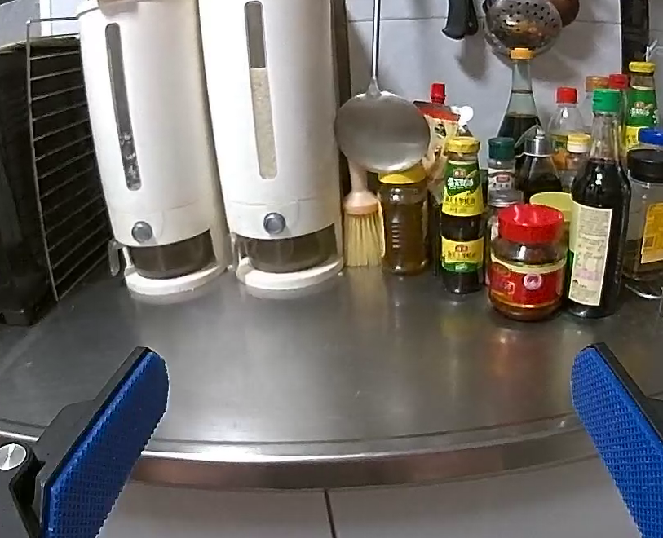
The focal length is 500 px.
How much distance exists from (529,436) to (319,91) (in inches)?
17.13

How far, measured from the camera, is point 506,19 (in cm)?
60.5

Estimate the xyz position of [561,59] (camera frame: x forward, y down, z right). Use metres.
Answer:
(0.667, -0.318, 0.354)

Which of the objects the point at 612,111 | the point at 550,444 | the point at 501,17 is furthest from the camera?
the point at 501,17

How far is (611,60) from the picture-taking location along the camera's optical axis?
0.661 metres

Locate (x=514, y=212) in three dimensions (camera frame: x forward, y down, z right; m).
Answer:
(0.501, -0.057, 0.193)

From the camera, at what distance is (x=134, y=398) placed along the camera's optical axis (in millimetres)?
95

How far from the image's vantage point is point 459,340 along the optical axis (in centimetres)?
50.4

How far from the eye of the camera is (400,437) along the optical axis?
385mm

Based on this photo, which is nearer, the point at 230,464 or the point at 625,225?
the point at 230,464

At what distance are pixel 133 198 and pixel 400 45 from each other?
1.417ft

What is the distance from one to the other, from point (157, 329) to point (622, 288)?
565mm

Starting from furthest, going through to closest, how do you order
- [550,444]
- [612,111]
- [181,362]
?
[181,362], [612,111], [550,444]

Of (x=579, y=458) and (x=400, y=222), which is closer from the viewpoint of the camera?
(x=579, y=458)

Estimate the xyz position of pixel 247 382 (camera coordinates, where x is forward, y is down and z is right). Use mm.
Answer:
(472, 110, -81)

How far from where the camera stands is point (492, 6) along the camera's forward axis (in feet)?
2.007

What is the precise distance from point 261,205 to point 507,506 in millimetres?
433

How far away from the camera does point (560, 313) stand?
52.3 cm

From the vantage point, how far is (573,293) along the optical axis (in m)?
0.504

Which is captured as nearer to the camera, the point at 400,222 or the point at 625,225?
the point at 625,225

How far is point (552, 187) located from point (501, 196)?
0.097 m

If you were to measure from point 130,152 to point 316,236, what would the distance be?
260 millimetres

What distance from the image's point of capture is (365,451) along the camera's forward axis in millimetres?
374
